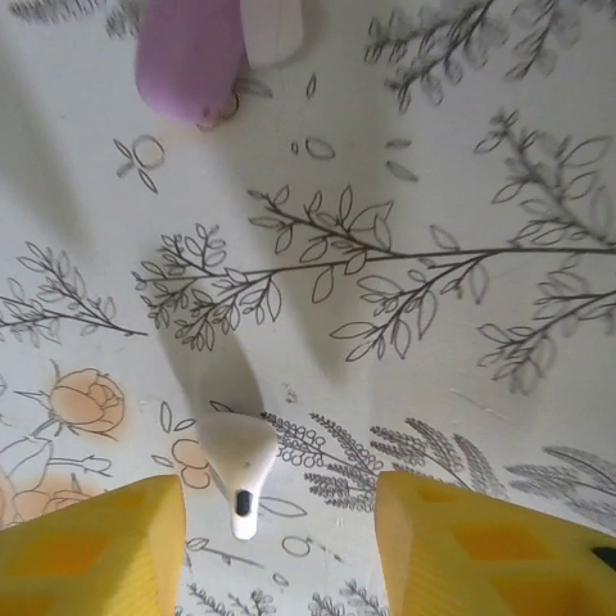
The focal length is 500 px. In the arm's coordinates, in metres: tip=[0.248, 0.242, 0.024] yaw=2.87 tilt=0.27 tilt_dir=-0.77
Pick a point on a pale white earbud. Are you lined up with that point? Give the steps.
Pale white earbud: at (238, 443)
Going straight down, the gripper lands at: (294, 457)
Offset right in the image ≈ -0.011 m
Offset up in the image ≈ 0.004 m
Image right, in the arm's axes = (cos(yaw), sin(yaw)) = (cos(2.87), sin(2.87)) = (-0.963, 0.268)
Image up, in the arm's axes = (-sin(yaw), cos(yaw)) = (-0.268, -0.963)
Move = offset right × image right + offset up × image up = -0.011 × (-0.963, 0.268) + 0.004 × (-0.268, -0.963) = (0.010, -0.007) m
New position = tip + move = (0.248, 0.242) + (0.010, -0.007) = (0.258, 0.235) m
Length of the move = √(0.010² + (-0.007)²) = 0.012 m
Lined up (within 0.02 m)? 0.012 < 0.02, so yes
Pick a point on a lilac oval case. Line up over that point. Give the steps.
Lilac oval case: at (191, 44)
Going straight down, the gripper lands at: (294, 457)
Offset right in the image ≈ -0.011 m
Offset up in the image ≈ 0.076 m
Image right, in the arm's axes = (cos(yaw), sin(yaw)) = (cos(2.87), sin(2.87)) = (-0.963, 0.268)
Image up, in the arm's axes = (-sin(yaw), cos(yaw)) = (-0.268, -0.963)
Move = offset right × image right + offset up × image up = -0.011 × (-0.963, 0.268) + 0.076 × (-0.268, -0.963) = (-0.010, -0.076) m
New position = tip + move = (0.248, 0.242) + (-0.010, -0.076) = (0.238, 0.166) m
Length of the move = √((-0.010)² + (-0.076)²) = 0.077 m
Lined up before the move (within 0.02 m)? 0.077 ≥ 0.02, so no
